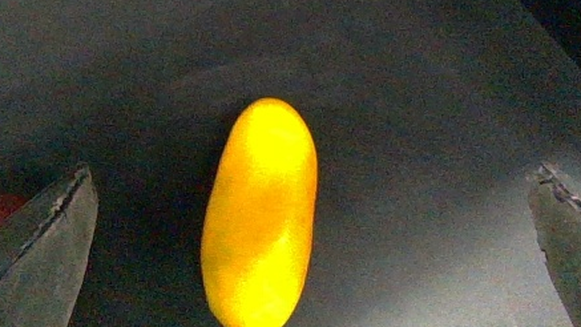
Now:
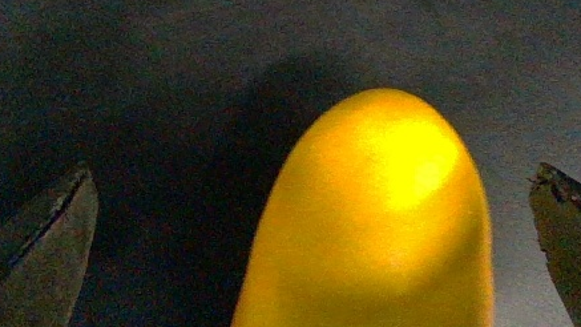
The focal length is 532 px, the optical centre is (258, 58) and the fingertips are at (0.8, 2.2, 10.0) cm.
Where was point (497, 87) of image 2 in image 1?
[342, 105]
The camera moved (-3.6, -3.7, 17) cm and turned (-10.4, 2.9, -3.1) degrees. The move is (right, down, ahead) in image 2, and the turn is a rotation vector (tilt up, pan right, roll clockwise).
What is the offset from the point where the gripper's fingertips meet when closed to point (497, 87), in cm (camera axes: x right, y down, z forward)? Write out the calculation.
Same point in image 1: (342, 105)
Lens distortion: small
With the camera's turn undone = (342, 105) rotated by (10.4, -2.9, 3.1) degrees = (314, 12)
Parallax in x = 314 - 497 = -183 px
Pixels from centre = 314 - 258 = 56 px
Depth = (focal length × move right - pixels from centre × move ahead) / parallax = (532 × (-3.6) - 56 × 17) / (-183) = (-1915.2 - 952) / (-183) = -2867.2 / (-183) = 15.7 cm
Right of the camera = (x - centre x) × depth / focal length = (497 - 258) × 15.7 / 532 = 7.1 cm
Down from the camera = (y - centre y) × depth / focal length = (87 - 58) × 15.7 / 532 = 0.9 cm
From the fingertips = (right, down, depth) - fingertips = (7.1, 0.9, 15.7) - (0.8, 2.2, 10.0) = (6.3, -1.3, 5.7) cm
Would the fingertips close on that exact spot? no
